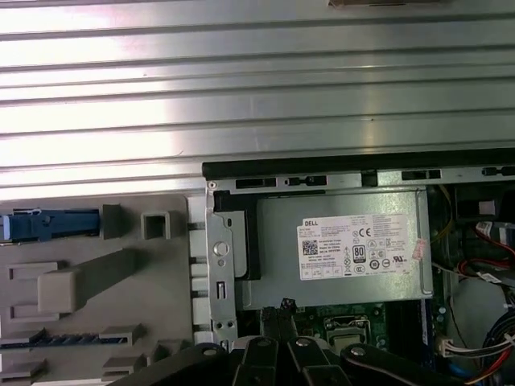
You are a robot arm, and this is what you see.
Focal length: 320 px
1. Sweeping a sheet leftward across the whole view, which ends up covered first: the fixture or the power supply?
The power supply.
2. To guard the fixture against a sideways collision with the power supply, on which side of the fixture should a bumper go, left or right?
Right.
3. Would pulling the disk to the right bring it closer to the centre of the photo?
Yes.
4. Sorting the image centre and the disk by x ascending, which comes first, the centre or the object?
The object.
